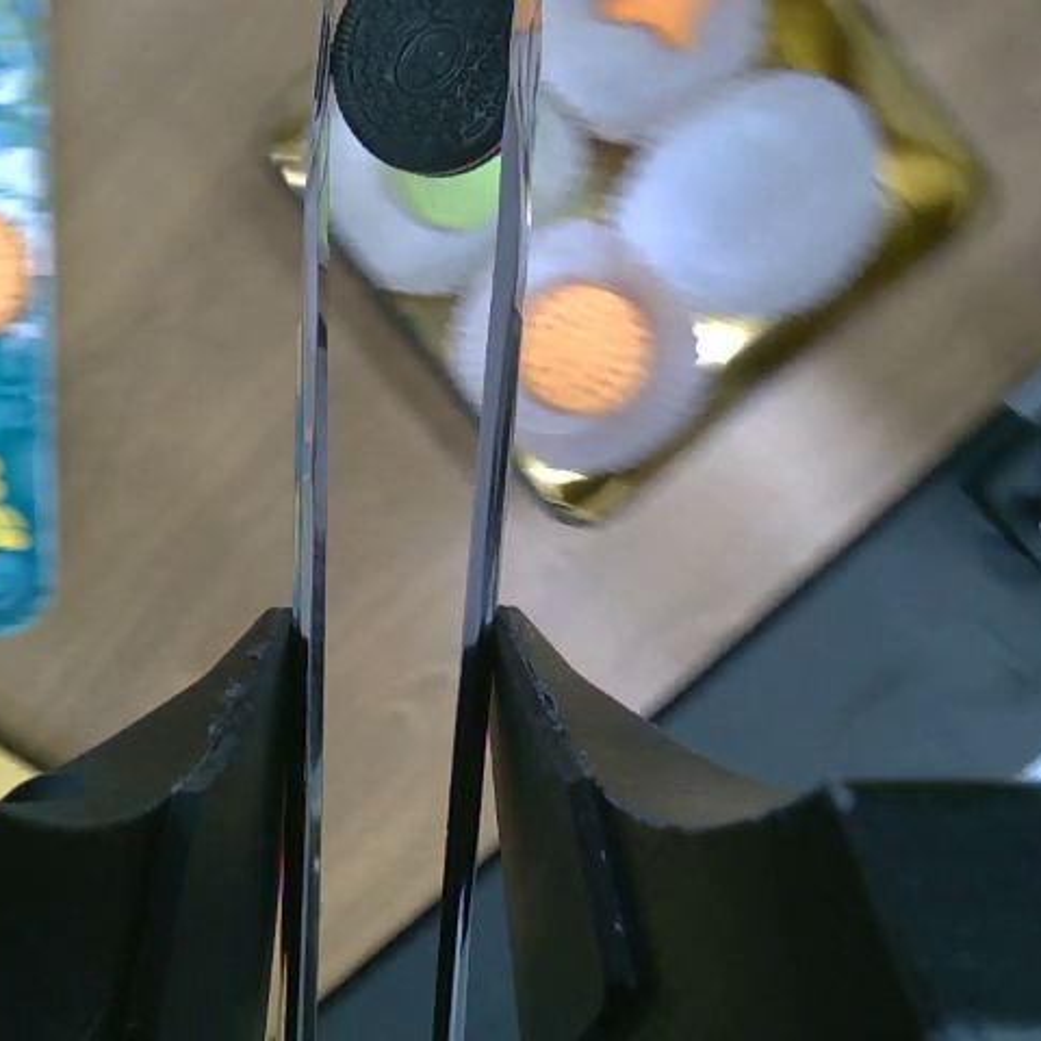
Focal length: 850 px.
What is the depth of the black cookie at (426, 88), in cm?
18.9
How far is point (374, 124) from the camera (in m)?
0.188
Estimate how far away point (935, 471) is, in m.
0.320
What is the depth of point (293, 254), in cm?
31.7
